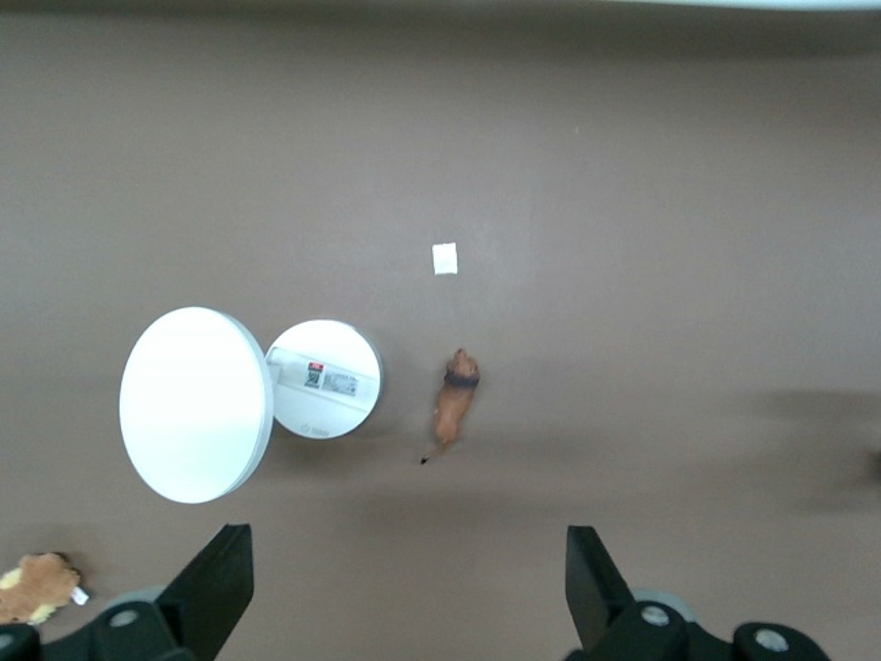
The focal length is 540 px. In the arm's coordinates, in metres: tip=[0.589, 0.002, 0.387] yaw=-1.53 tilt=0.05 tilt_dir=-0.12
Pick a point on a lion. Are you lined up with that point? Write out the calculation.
Lion: at (454, 401)
Going straight down, the gripper lands at: (433, 380)
Gap right in the image ≈ 0.021 m
Gap up in the image ≈ -0.014 m
Image right, in the arm's axes = (cos(yaw), sin(yaw)) = (cos(-1.53), sin(-1.53)) = (0.041, -0.999)
Image up, in the arm's axes = (-sin(yaw), cos(yaw)) = (0.999, 0.041)
Move = gap right × image right + gap up × image up = 0.021 × (0.041, -0.999) + (-0.014) × (0.999, 0.041) = (-0.013, -0.022) m
Target = tip + move = (0.589, 0.002) + (-0.013, -0.022) = (0.576, -0.020) m
Length of the move = √((-0.013)² + (-0.022)²) = 0.026 m
Lined up (within 0.02 m)? 0.026 ≥ 0.02, so no
